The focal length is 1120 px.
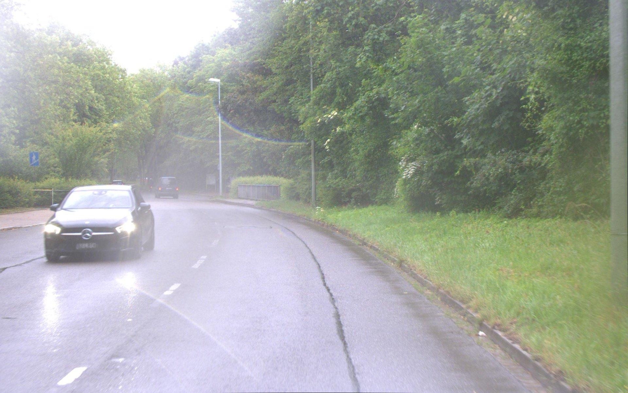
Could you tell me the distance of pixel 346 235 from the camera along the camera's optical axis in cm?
2860

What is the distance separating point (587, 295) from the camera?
10945mm

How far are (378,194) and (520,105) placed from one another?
18248mm

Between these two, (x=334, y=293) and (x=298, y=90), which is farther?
(x=298, y=90)

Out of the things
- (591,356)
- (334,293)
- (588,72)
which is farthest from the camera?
(588,72)

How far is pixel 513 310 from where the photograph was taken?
10907 millimetres

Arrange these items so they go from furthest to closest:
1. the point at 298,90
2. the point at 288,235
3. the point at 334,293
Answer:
the point at 298,90 → the point at 288,235 → the point at 334,293

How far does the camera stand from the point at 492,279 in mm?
12646

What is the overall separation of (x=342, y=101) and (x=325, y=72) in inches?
211

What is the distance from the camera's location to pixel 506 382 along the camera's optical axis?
27.8ft

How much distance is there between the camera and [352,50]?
44.1 meters

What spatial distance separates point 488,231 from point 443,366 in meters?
12.9

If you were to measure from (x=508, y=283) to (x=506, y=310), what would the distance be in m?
1.15

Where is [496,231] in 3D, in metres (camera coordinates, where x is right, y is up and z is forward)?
(3.51, -0.74, 21.36)

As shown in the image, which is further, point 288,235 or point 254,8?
point 254,8

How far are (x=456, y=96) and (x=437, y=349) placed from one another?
19.2 m

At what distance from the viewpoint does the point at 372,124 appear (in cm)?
4029

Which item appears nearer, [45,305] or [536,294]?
[536,294]

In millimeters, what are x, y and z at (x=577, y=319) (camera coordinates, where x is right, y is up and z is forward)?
(2298, -1088, 9699)

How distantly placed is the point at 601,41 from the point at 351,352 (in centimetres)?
1205

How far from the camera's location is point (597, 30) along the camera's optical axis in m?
20.6

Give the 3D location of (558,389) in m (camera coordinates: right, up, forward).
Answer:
(1.74, -1.38, 7.90)

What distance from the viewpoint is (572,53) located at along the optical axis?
68.1ft
